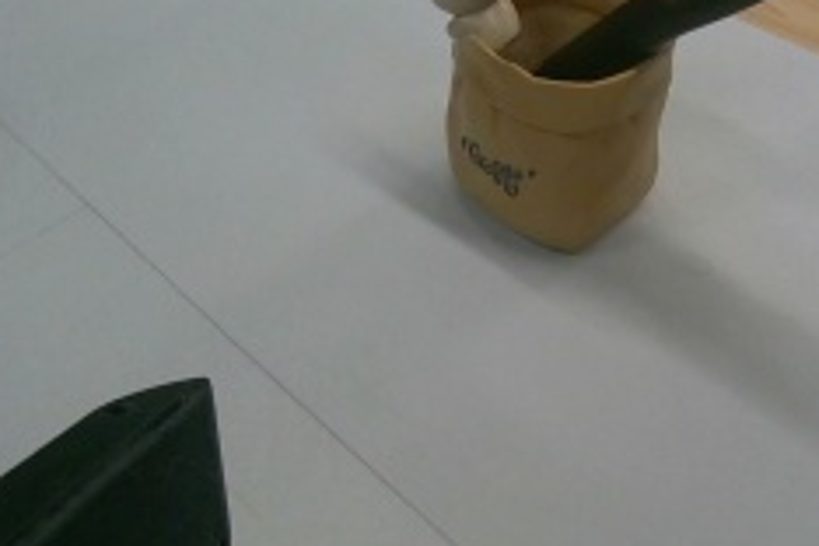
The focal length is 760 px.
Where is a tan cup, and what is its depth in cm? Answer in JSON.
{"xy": [551, 141], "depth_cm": 25.5}
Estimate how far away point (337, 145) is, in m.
0.339
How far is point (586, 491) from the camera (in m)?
0.242
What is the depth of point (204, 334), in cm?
28.1
